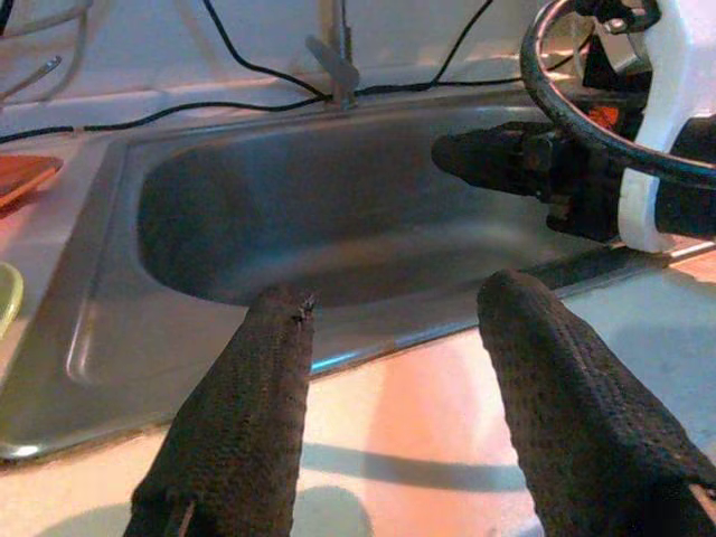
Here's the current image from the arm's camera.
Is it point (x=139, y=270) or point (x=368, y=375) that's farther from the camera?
Point (x=139, y=270) is deeper.

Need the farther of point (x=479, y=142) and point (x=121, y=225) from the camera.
Probably point (x=121, y=225).

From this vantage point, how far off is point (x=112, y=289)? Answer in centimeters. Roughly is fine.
Estimated at 21 cm.

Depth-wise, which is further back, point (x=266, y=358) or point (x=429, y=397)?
That would be point (x=429, y=397).

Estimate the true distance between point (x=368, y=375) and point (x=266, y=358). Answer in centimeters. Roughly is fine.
Around 9 cm.

